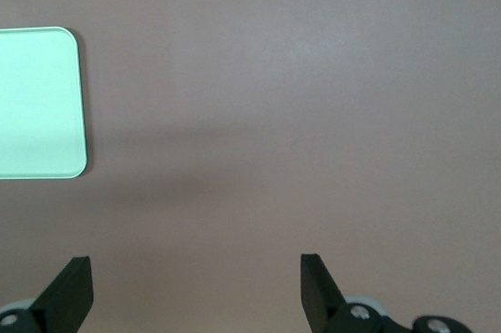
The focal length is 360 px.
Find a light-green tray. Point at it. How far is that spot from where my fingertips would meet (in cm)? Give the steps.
Where the fingertips would meet: pixel (196, 260), depth ≈ 16.4 cm
Light-green tray: pixel (4, 106), depth ≈ 63.2 cm
Forward = object depth − fingertip depth = 63.2 − 16.4 = 46.8 cm
Right of the fingertips ≈ -37.6 cm
Down from the fingertips ≈ -10.3 cm
Distance = √(forward² + right² + down²) = √(46.8² + (-37.6)² + (-10.3)²) = 60.9 cm
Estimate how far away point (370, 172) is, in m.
0.610
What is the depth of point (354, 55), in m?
0.584
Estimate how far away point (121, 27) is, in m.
0.602
